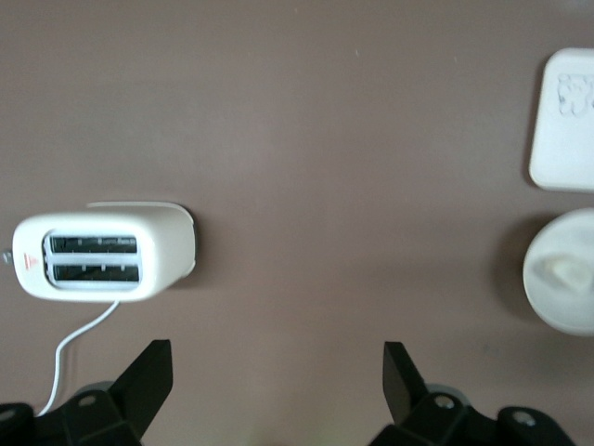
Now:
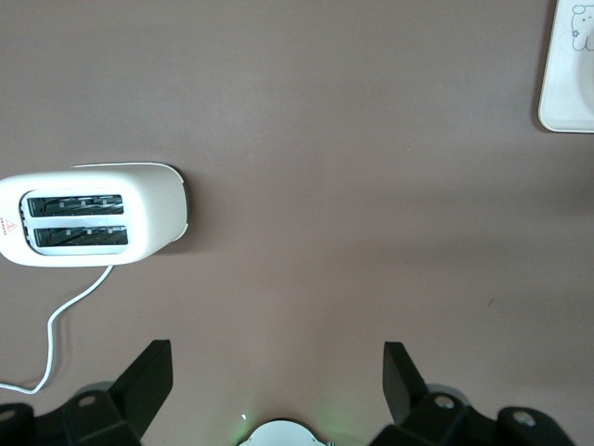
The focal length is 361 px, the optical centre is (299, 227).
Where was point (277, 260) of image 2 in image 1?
[279, 299]
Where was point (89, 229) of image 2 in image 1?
[103, 266]
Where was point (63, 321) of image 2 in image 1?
[71, 349]
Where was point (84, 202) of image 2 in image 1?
[101, 240]
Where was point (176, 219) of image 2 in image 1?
[185, 258]
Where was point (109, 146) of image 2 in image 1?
[126, 186]
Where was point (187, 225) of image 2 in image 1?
[195, 262]
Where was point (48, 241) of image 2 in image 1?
[65, 274]
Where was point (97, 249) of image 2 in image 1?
[110, 284]
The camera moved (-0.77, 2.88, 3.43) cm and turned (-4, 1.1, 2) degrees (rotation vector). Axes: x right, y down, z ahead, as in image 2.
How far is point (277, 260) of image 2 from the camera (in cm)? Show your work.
Match in image 1: (279, 299)
Lens distortion: small
With the camera's turn undone = (279, 299) rotated by (4, -1.1, -2) degrees = (274, 274)
Shift in y = 274 - 260 = 14 px
Pixels from centre = 274 - 227 = 47 px
Depth = (focal length × move down - pixels from centre × move ahead) / shift = (361 × 2.88 - 47 × 3.43) / 14 = (1039.68 - 161.21) / 14 = 878.47 / 14 = 62.7 cm
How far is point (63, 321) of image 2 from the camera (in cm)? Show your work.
Match in image 1: (71, 349)
Lens distortion: small
With the camera's turn undone = (71, 349) rotated by (4, -1.1, -2) degrees = (70, 331)
Shift in y = 331 - 321 = 10 px
Pixels from centre = 331 - 227 = 104 px
Depth = (focal length × move down - pixels from centre × move ahead) / shift = (361 × 2.88 - 104 × 3.43) / 10 = (1039.68 - 356.72) / 10 = 682.96 / 10 = 68.3 cm
